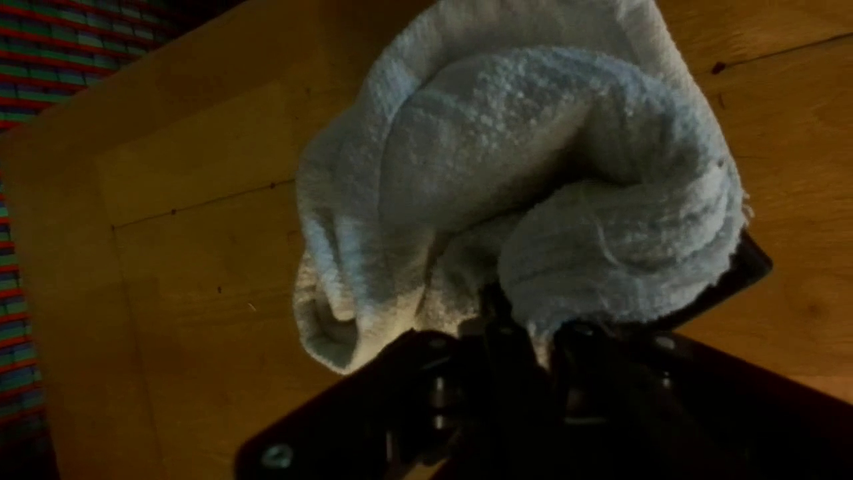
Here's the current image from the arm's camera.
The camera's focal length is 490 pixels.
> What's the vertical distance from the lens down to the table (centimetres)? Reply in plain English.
The lens's height over the table is 28cm.
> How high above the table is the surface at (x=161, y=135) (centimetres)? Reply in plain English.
Relative to the table, the height of the surface at (x=161, y=135) is 0cm.
